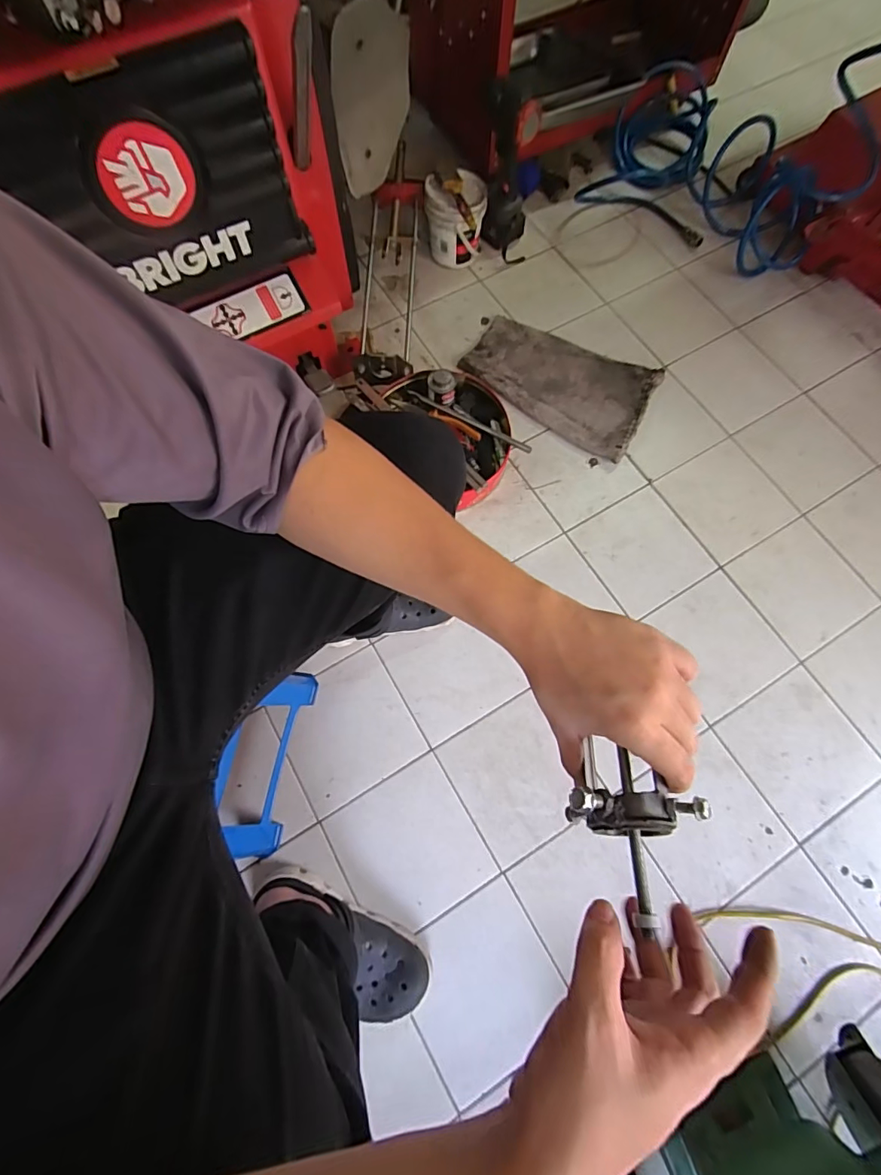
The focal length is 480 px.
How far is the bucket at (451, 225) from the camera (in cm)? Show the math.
Edge pixels: (459, 169), (459, 268)
Actual span: about 20.7 cm
Apparent span = 268 - 169 = 99 px
Distance from the camera = focal length * actual span / apparent span = 480 * 20.7 / 99 = 100.4 cm
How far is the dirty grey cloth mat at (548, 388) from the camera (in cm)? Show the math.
Edge pixels: (479, 337), (642, 420)
Actual span: about 36.4 cm
Apparent span = sqrt((642 - 479)^2 + (420 - 337)^2) = 183 px
Distance from the camera = focal length * actual span / apparent span = 480 * 36.4 / 183 = 95.5 cm
